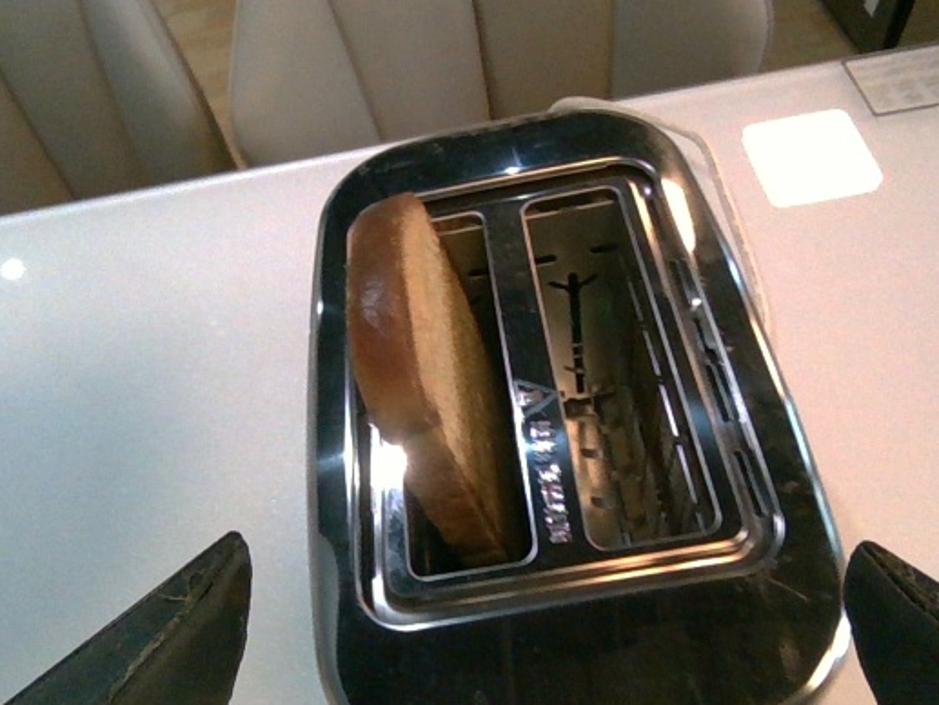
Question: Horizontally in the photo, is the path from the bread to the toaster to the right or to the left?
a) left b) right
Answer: b

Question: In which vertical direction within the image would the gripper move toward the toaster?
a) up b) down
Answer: b

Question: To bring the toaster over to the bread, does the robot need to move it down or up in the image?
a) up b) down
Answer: a

